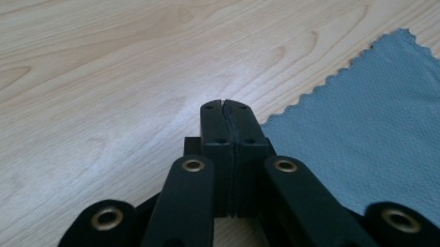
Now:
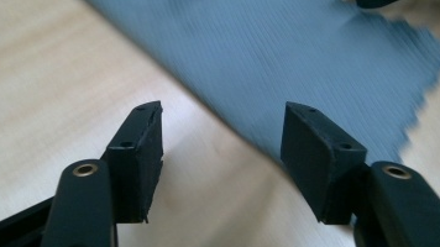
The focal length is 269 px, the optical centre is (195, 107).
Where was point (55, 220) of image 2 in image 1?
on the gripper
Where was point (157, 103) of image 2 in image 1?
on the gripper
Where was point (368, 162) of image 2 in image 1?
on the gripper
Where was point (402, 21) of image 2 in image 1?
out of view
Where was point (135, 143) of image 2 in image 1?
on the gripper
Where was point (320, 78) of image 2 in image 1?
out of view
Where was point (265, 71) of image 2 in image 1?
out of view
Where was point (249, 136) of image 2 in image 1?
out of view
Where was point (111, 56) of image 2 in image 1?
out of view
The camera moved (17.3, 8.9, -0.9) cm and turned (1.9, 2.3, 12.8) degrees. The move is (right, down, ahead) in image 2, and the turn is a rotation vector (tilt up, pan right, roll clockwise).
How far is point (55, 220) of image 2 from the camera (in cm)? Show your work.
Match in image 1: it moves with the camera, so can't triangulate
Estimated depth ≈ 5.2 cm
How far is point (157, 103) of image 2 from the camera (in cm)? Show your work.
Match in image 1: it moves with the camera, so can't triangulate
Estimated depth ≈ 9.5 cm
